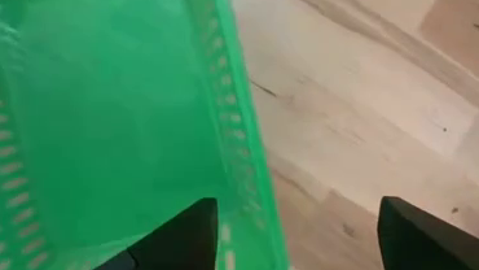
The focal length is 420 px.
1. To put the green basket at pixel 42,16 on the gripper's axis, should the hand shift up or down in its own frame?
up
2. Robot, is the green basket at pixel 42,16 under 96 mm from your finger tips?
nope
